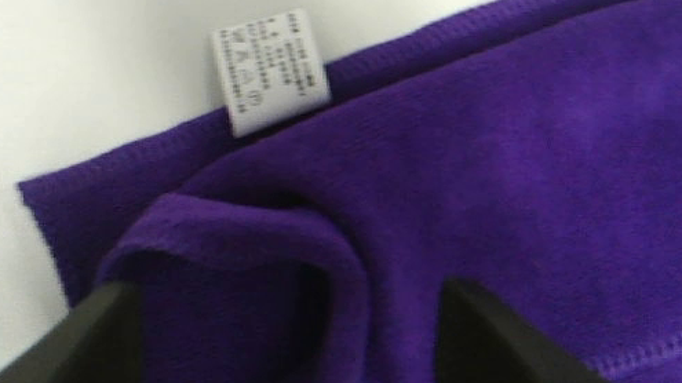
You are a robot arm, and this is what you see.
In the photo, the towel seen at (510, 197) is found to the right of the gripper.
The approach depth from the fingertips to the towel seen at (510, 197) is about 5 centimetres.
